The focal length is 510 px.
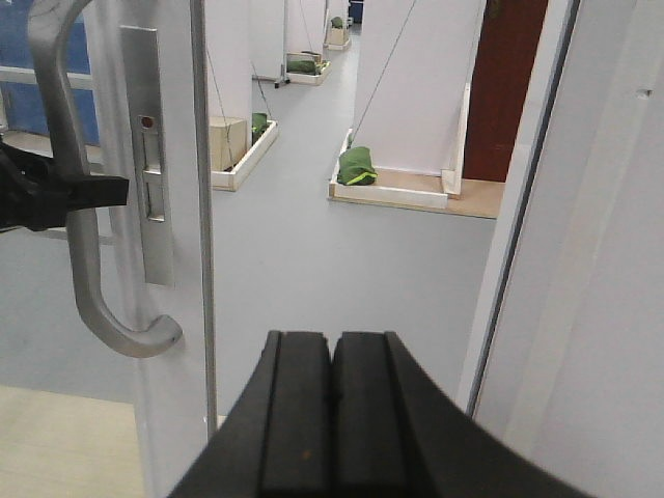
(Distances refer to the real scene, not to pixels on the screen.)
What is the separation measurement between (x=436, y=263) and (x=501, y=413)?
1.648 metres

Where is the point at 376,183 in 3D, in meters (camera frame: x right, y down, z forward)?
(0.249, -0.267, 2.734)

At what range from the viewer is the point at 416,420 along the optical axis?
0.081 meters

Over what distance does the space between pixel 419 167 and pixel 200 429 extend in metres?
2.563

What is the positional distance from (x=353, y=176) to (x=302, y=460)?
249.0cm

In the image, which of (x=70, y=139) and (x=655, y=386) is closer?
(x=70, y=139)

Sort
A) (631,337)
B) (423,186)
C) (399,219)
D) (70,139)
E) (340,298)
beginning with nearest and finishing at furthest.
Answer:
(70,139) → (631,337) → (340,298) → (399,219) → (423,186)

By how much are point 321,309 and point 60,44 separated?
1.449 metres

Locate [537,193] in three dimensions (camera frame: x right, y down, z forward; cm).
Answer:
(15.2, -2.9, 37.5)

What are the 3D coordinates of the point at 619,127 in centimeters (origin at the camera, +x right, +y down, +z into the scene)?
(20.0, -7.3, 35.5)

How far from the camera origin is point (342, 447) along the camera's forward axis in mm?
79

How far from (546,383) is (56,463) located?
96.2 cm

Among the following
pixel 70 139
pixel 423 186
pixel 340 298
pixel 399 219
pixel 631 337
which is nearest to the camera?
pixel 70 139

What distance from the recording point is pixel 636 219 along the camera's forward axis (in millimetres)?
380

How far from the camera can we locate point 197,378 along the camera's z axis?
49.2 centimetres

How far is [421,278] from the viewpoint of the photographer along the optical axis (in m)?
1.976

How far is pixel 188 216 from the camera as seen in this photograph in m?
0.413

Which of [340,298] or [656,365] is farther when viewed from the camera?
[340,298]

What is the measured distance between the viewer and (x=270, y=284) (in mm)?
1859

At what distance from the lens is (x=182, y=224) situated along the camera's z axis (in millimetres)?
417

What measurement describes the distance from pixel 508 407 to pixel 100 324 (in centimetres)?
37.9

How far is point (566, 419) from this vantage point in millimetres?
461

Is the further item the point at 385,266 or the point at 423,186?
the point at 423,186
